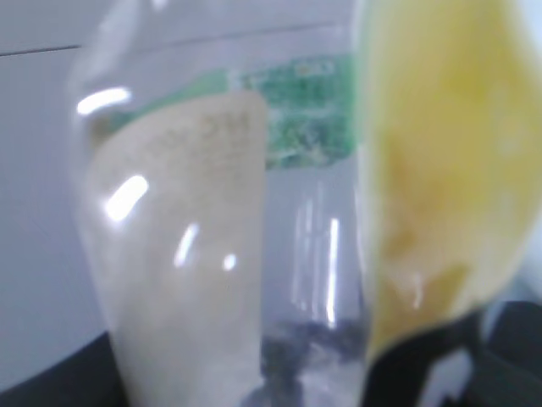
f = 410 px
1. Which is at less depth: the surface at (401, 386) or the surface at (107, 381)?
surface at (107, 381)
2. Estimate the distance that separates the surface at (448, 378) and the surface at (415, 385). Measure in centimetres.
1.2
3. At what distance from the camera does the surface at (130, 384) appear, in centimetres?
6.9
